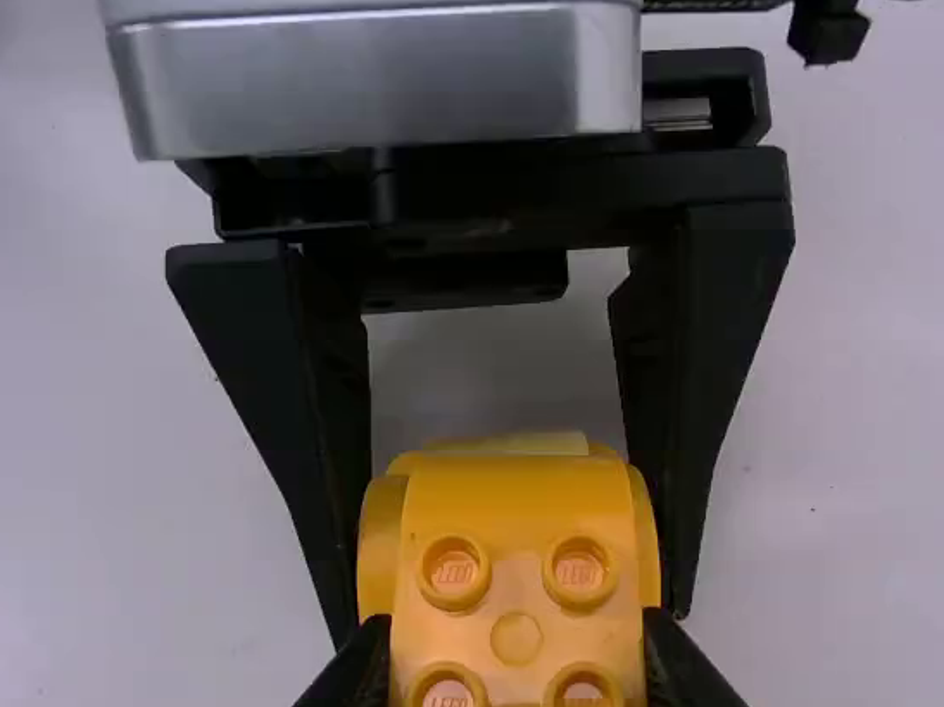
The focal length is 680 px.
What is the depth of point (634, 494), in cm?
10.4
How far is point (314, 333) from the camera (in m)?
0.111
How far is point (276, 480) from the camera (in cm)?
11.6
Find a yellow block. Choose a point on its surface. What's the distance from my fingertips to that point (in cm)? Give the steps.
Where the fingertips would meet: pixel (526, 650), depth ≈ 9.5 cm
Yellow block: pixel (509, 554), depth ≈ 8.8 cm
Forward = object depth - fingertip depth = 8.8 - 9.5 = -0.7 cm
Right of the fingertips ≈ -0.2 cm
Down from the fingertips ≈ -1.5 cm
Straight-line distance = √(forward² + right² + down²) = √((-0.7)² + (-0.2)² + (-1.5)²) = 1.7 cm
